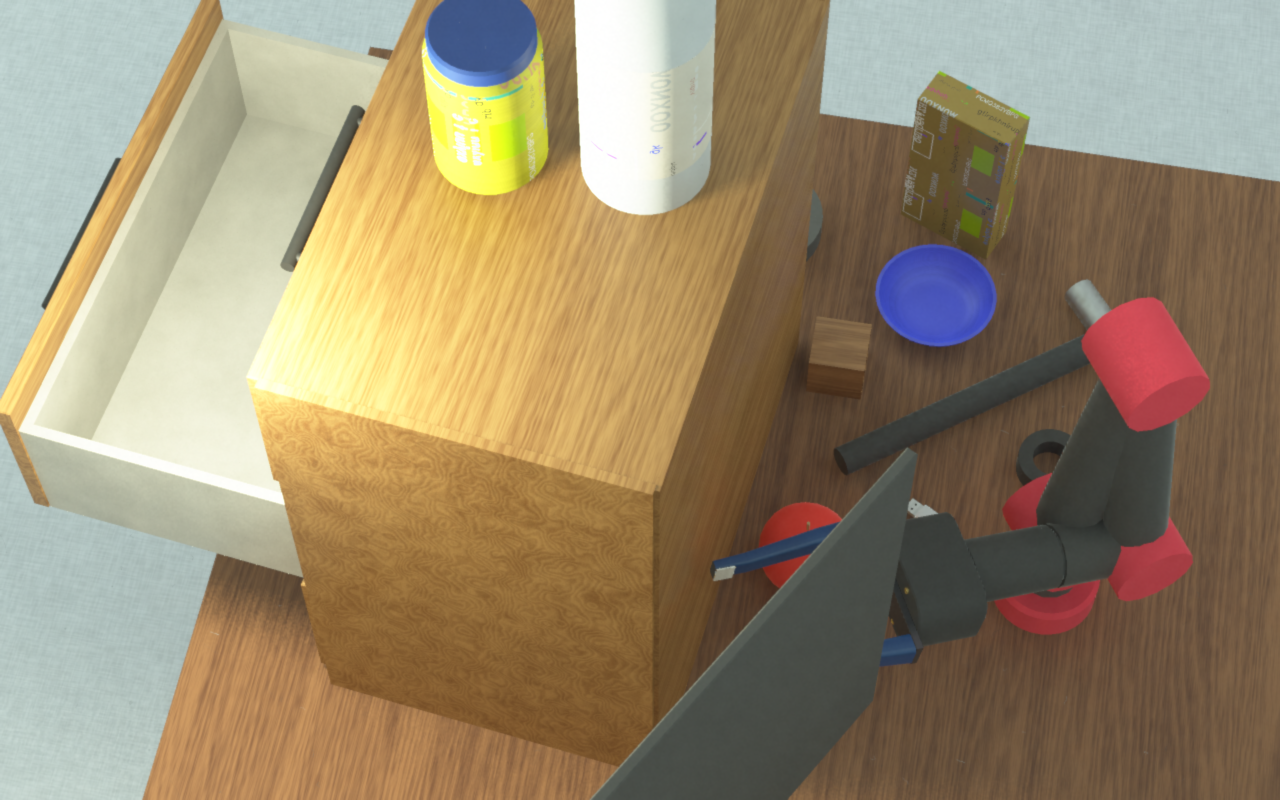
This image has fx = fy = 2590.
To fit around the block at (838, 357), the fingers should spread 0.05 m.
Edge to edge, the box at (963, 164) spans 0.10 m.
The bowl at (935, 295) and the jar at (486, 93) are 0.71 m apart.
